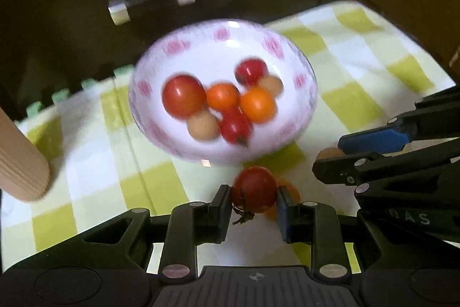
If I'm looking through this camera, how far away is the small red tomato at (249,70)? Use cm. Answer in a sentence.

Measured from the camera, the small red tomato at (249,70) is 26.6 cm away.

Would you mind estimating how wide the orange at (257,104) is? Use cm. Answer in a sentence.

The real width of the orange at (257,104) is roughly 3.0 cm.

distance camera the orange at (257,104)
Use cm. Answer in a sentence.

The distance from the camera to the orange at (257,104) is 24.1 cm.

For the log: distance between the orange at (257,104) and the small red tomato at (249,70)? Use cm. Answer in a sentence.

Measured in 3D, the distance from the orange at (257,104) to the small red tomato at (249,70) is 4.6 cm.

